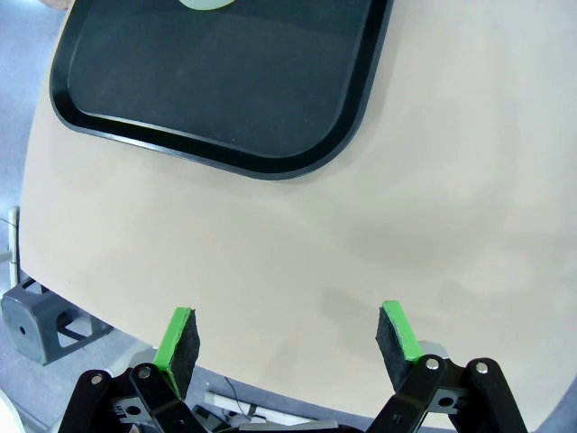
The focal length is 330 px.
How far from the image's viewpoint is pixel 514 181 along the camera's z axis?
0.641 feet

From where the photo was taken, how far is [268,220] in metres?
0.222

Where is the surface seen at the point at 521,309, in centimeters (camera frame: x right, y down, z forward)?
(18.7, 7.0, 20.7)

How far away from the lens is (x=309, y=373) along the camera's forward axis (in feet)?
0.776

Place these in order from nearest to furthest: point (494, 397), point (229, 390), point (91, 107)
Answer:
point (494, 397), point (91, 107), point (229, 390)

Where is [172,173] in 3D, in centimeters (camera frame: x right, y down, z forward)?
(-8.4, -3.5, 22.6)

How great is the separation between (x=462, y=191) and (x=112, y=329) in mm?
1414

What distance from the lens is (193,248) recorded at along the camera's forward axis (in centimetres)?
23.2

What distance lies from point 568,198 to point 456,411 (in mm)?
213

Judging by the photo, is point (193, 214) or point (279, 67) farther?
point (193, 214)

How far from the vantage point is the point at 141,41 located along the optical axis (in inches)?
8.29

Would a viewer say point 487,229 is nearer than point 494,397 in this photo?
No

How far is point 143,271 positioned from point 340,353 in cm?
16.5

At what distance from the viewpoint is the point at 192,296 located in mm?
238

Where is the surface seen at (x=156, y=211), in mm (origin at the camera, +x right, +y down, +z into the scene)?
(-98, -8, 232)

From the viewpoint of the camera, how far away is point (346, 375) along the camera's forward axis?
233 mm

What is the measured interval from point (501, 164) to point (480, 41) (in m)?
0.093

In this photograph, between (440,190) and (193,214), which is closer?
(440,190)

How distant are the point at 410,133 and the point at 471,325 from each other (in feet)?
0.494

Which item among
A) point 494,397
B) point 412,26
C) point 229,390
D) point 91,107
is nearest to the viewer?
point 494,397

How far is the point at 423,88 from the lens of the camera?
0.196 meters

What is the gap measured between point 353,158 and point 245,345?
0.160 m

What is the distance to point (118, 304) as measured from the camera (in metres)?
0.249
